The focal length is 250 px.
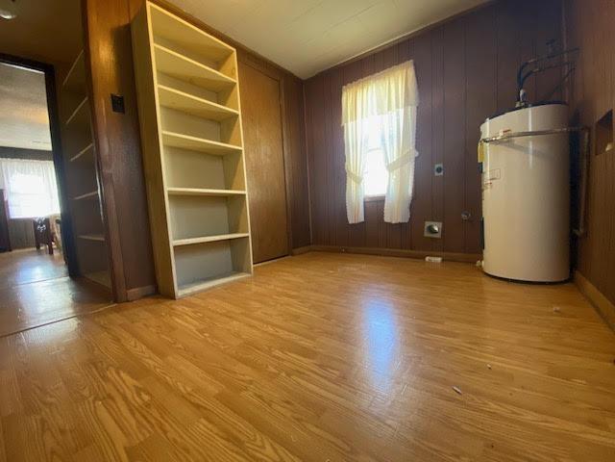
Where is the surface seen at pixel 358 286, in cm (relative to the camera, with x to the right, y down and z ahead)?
(36, 38, 177)

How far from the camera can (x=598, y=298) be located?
119 centimetres

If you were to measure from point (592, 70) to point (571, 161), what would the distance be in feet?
1.59

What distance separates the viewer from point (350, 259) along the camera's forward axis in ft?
8.93

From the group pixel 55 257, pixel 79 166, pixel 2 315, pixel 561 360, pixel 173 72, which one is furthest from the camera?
pixel 55 257

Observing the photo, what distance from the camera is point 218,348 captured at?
3.34 ft

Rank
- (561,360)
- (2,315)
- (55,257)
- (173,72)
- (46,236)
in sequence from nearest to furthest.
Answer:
(561,360) < (2,315) < (173,72) < (55,257) < (46,236)

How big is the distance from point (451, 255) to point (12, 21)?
414 centimetres

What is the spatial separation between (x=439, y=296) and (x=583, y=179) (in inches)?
39.3

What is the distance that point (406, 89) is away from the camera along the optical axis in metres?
2.47

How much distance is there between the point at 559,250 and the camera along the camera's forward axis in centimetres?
155

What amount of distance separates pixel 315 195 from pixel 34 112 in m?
4.65

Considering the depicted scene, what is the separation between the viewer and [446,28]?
229 centimetres

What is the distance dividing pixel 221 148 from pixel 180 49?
821 mm

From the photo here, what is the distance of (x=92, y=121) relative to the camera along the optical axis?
62.9 inches

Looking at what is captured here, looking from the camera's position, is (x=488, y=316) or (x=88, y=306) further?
(x=88, y=306)

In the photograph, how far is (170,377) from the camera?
2.76 feet

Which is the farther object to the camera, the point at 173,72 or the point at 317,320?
the point at 173,72

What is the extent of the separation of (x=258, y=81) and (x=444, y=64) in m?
1.86

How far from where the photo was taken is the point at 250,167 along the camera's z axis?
2670mm

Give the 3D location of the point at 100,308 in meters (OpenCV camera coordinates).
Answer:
(-1.28, 0.48, 1.57)

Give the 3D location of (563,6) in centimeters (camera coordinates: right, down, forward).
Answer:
(185, -162, 183)

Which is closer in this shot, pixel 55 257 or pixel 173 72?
pixel 173 72
